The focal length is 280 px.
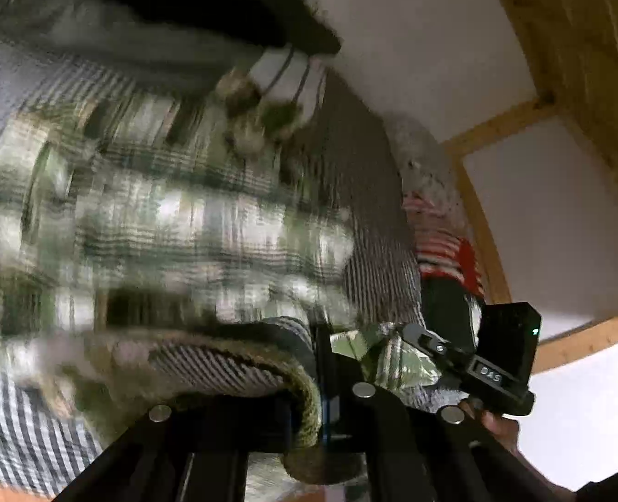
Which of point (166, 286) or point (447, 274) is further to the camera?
point (447, 274)

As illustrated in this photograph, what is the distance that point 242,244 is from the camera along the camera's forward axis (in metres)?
0.345

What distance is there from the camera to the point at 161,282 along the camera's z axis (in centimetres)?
25.1

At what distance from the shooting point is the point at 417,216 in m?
0.868

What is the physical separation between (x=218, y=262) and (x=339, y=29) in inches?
41.14

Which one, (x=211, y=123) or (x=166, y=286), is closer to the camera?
(x=166, y=286)

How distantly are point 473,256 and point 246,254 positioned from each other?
84.6cm

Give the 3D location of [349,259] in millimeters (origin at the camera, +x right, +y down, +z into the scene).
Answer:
(76, 15, 532)

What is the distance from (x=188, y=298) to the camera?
10.55 inches

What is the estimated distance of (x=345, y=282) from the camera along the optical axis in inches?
19.81

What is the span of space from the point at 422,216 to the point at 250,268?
69.9cm

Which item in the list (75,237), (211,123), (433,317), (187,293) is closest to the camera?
(75,237)

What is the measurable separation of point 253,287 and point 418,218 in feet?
2.273

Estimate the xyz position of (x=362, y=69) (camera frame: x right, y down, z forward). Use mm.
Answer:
(223, -763, 994)

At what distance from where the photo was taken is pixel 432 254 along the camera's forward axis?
2.653ft

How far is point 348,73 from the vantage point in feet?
3.334

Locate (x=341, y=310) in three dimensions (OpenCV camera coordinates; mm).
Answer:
(53, 97, 458)

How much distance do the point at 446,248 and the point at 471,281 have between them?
5.51 inches

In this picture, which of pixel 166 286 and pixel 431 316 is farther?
pixel 431 316

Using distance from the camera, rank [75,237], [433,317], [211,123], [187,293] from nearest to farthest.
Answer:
[75,237], [187,293], [211,123], [433,317]

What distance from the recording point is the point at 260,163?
0.424m

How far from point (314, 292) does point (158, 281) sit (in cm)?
23.2

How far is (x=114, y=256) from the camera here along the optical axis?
221 mm
